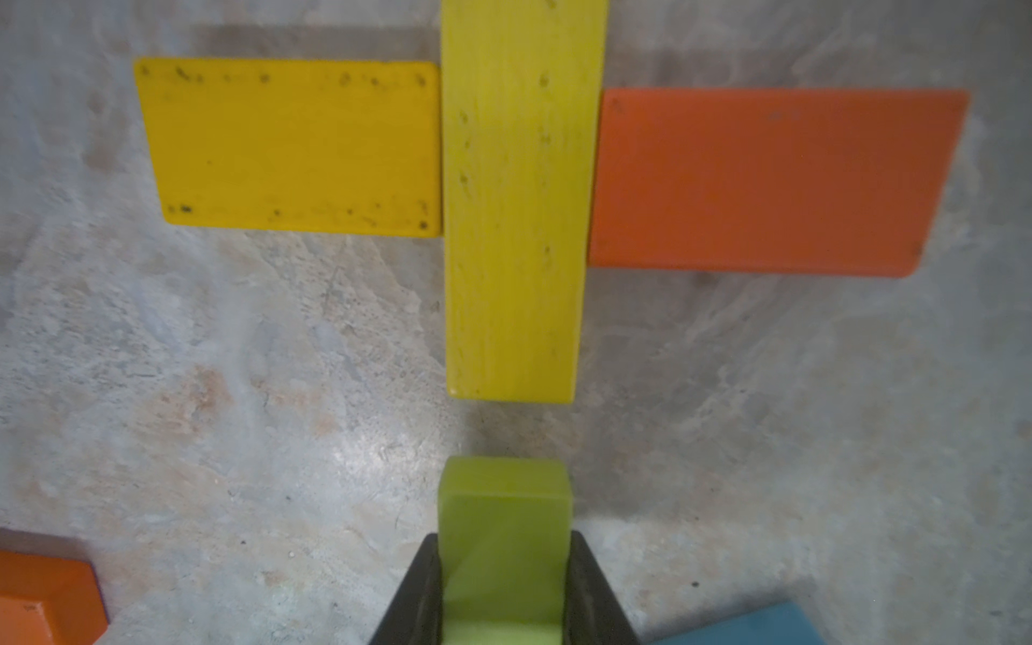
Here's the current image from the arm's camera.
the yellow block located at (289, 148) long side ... 6cm
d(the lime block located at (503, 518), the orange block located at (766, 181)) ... 8cm
